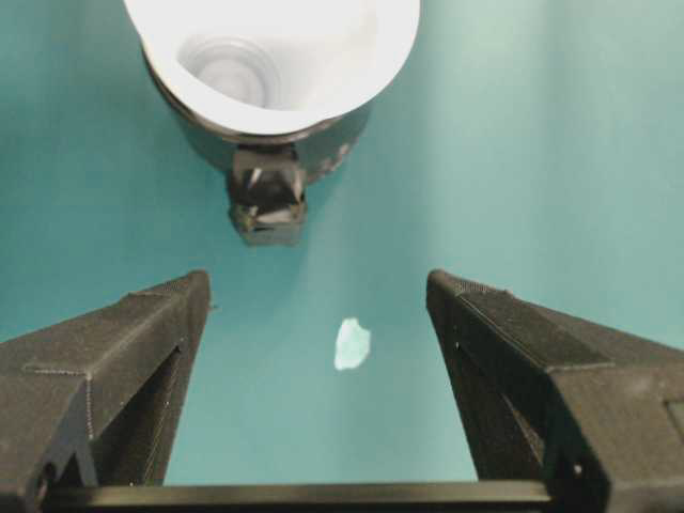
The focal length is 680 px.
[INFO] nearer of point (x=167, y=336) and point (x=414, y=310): point (x=167, y=336)
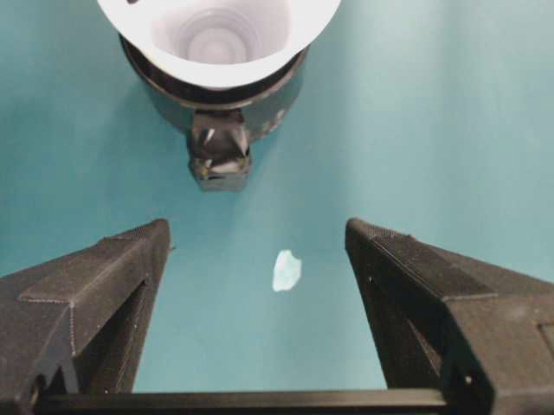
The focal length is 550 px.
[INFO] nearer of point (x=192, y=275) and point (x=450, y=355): point (x=450, y=355)
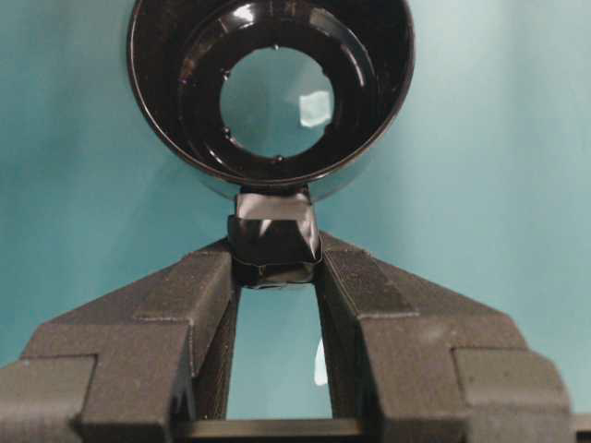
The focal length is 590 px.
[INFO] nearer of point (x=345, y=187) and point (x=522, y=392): point (x=522, y=392)
